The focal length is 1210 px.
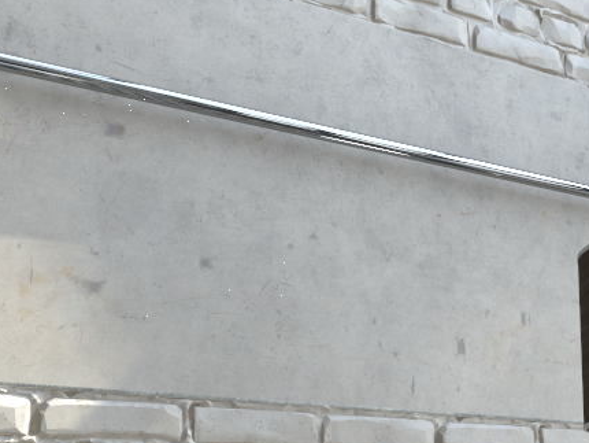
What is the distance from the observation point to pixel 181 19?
2211mm

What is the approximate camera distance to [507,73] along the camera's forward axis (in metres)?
2.65

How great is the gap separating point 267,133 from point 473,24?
0.63 meters

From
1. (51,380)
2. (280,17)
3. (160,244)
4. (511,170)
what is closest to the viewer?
(51,380)

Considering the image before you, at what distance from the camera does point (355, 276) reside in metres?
2.32

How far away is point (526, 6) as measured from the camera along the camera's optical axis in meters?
2.73

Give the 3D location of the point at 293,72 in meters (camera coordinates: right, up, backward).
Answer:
(0.00, 0.29, -2.33)

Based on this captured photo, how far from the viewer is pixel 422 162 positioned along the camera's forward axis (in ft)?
8.08

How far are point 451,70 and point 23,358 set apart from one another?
1115 mm

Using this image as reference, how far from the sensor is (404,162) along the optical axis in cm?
244

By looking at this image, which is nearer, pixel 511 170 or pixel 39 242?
pixel 39 242

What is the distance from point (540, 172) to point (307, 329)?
2.39 feet

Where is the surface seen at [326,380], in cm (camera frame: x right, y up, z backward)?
(6, -29, -224)

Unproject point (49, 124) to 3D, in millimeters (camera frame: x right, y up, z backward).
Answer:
(-404, 161, -2034)

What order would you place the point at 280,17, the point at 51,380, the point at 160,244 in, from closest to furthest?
the point at 51,380, the point at 160,244, the point at 280,17

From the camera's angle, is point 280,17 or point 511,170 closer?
point 280,17

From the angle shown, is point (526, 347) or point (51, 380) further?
point (526, 347)

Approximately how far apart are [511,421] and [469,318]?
233 mm

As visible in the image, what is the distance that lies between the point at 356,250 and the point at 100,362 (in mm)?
573

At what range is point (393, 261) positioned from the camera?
7.79 ft

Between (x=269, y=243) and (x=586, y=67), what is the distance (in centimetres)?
101

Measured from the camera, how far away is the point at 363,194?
7.76 feet

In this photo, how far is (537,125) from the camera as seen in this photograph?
2667 mm
